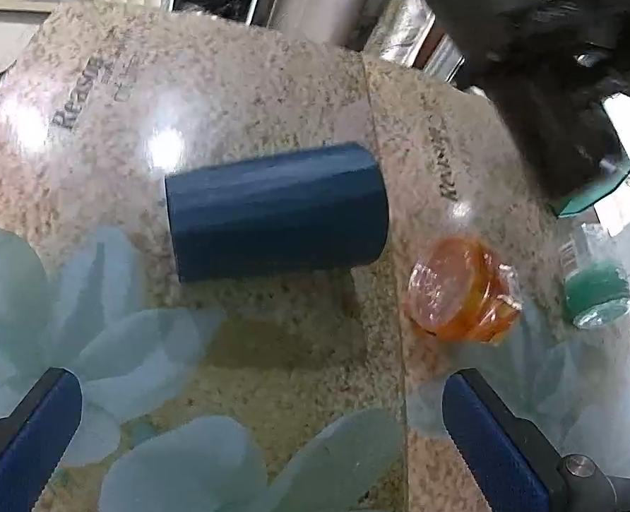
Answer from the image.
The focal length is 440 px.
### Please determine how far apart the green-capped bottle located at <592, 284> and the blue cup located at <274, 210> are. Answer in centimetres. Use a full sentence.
Between the green-capped bottle located at <592, 284> and the blue cup located at <274, 210>, the distance is 29.1cm.

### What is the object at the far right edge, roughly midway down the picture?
It is a small clear container with a green cap.

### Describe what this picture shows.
A robot gripper is over a speckled, stone-patterned surface with pale flower designs, where a dark blue cylindrical object lies on its side near a shiny orange item and a small clear container with a green cap.

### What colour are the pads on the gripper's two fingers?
The pads on the gripper's fingers are dark blue.

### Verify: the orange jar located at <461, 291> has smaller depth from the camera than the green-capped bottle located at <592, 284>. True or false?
True.

